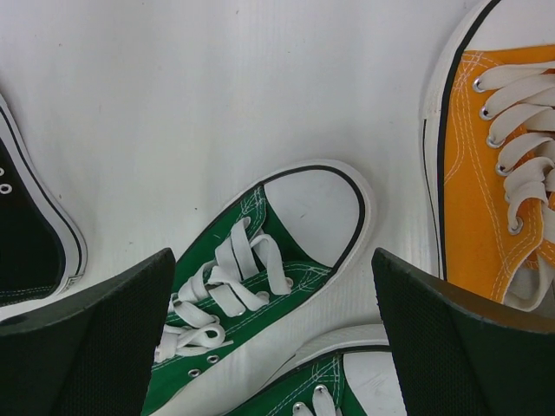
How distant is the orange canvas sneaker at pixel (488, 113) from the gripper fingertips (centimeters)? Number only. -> 15.1
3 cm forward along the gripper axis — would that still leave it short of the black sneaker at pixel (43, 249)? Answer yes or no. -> yes
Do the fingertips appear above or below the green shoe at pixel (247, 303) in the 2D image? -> above
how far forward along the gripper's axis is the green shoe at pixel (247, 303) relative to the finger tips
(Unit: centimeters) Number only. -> 0.7
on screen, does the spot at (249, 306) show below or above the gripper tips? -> below
